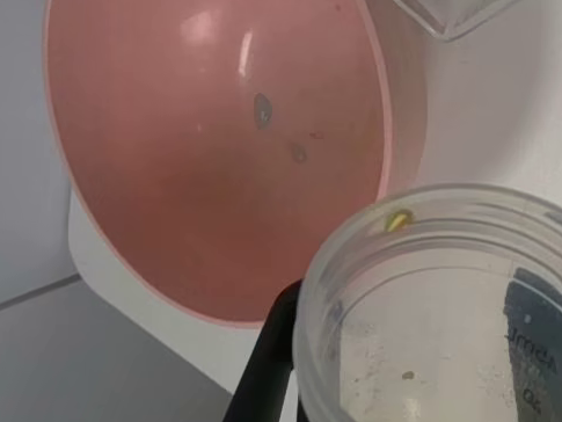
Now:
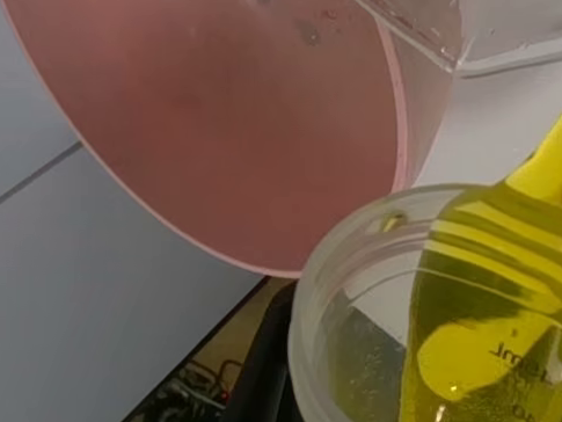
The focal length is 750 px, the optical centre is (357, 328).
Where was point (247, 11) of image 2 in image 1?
[248, 133]
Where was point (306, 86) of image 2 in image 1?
[293, 194]
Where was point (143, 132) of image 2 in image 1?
[146, 216]
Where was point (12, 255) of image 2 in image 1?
out of view
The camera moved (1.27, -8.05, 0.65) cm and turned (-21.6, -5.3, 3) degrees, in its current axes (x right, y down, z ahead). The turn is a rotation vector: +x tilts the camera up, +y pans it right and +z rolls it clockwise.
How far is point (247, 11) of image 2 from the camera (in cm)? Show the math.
In image 1: (248, 133)
Lens distortion: small
With the camera's turn undone = (248, 133) rotated by (21.6, 5.3, -3) degrees = (284, -210)
Disparity in y = -210 − 11 = -221 px
Pixels from centre = -210 − 328 = -538 px
Depth = (focal length × move down − pixels from centre × move ahead) / disparity = (750 × (-8.05) − (-538) × 0.65) / (-221) = (-6037.5 − (-349.7)) / (-221) = -5687.8 / (-221) = 25.7 cm
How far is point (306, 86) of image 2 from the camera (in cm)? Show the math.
In image 1: (293, 194)
Lens distortion: small
With the camera's turn undone = (293, 194) rotated by (21.6, 5.3, -3) degrees = (343, -132)
Disparity in y = -132 − 86 = -218 px
Pixels from centre = -132 − 328 = -460 px
Depth = (focal length × move down − pixels from centre × move ahead) / disparity = (750 × (-8.05) − (-460) × 0.65) / (-218) = (-6037.5 − (-299)) / (-218) = -5738.5 / (-218) = 26.3 cm
